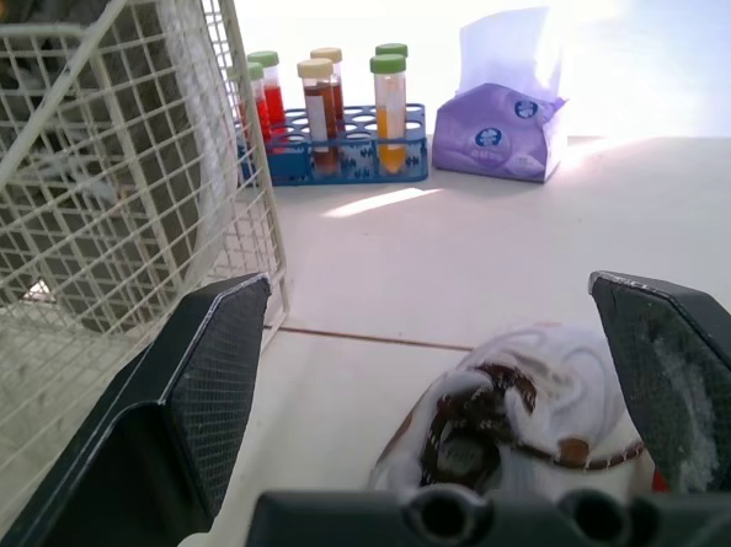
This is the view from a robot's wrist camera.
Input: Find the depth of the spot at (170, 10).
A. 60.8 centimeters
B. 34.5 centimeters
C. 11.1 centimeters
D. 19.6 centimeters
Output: D
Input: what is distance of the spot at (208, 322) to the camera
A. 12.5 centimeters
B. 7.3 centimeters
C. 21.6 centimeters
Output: B
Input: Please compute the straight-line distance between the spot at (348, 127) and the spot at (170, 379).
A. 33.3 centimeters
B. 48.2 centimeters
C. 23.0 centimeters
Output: B
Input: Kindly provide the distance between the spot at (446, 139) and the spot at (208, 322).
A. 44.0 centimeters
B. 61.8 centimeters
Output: A
